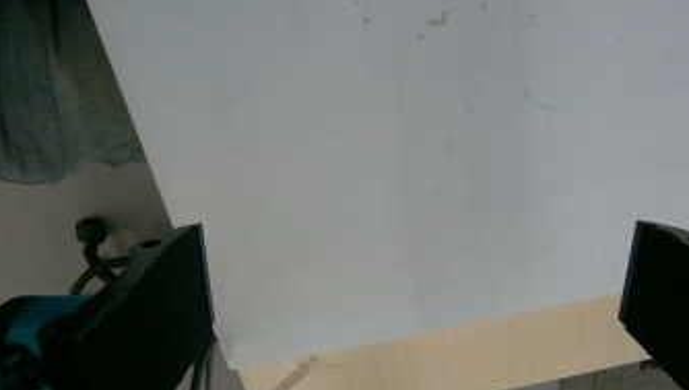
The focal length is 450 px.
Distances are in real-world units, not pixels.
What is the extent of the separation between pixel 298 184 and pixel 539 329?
0.294 metres

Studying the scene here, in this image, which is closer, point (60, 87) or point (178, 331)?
point (178, 331)

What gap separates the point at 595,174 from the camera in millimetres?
380

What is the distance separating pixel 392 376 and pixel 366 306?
10.5cm

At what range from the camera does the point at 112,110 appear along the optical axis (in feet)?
1.421

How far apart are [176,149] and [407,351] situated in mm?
293

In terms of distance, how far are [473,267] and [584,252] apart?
10.7 centimetres

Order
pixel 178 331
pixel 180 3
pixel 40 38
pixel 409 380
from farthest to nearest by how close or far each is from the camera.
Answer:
pixel 409 380 → pixel 40 38 → pixel 180 3 → pixel 178 331

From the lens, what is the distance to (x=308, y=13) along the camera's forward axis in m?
0.324

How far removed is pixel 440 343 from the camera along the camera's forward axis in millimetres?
451

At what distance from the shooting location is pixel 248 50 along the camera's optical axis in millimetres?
331

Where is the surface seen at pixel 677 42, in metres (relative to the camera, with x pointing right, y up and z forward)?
(0.265, 0.121, 0.345)

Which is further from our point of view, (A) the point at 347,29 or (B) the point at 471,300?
(B) the point at 471,300

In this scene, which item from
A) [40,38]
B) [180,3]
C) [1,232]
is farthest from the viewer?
[1,232]

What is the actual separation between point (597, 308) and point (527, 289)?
9.6cm

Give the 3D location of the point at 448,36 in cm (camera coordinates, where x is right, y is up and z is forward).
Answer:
(7.8, 11.8, 33.4)

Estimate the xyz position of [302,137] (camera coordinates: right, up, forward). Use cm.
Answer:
(-3.3, 4.5, 35.5)

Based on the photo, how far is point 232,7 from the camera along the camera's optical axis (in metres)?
0.321

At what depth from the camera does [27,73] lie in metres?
0.415

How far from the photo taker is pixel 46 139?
0.444m

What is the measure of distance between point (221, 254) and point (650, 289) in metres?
0.344

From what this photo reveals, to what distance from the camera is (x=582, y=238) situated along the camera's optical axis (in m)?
0.401

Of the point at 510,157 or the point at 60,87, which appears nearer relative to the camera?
the point at 510,157
